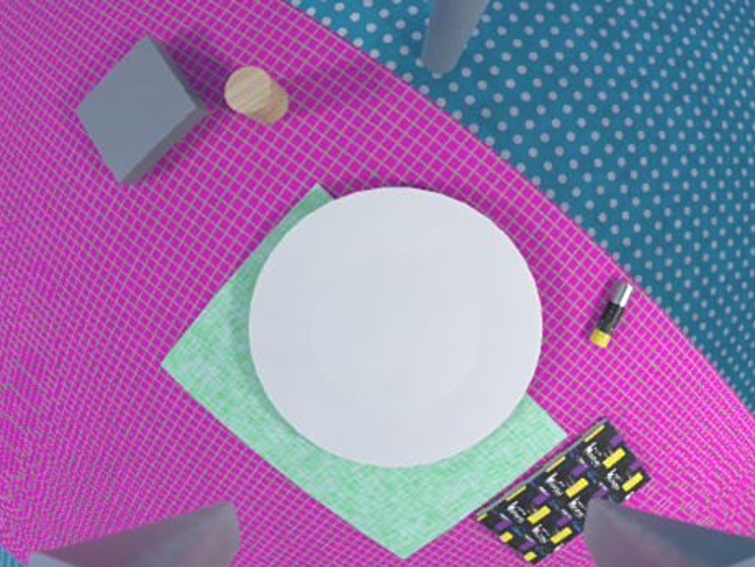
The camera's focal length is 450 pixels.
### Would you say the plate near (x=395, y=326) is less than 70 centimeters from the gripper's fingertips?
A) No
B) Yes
B

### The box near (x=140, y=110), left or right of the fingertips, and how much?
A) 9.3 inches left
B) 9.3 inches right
A

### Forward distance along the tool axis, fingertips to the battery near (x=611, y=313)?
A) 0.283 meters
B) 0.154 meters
A

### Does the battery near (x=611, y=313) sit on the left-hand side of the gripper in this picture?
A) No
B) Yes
A

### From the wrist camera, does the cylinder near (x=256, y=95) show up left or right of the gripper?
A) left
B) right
A

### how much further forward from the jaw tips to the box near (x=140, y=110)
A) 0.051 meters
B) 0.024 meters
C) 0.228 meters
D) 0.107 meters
C

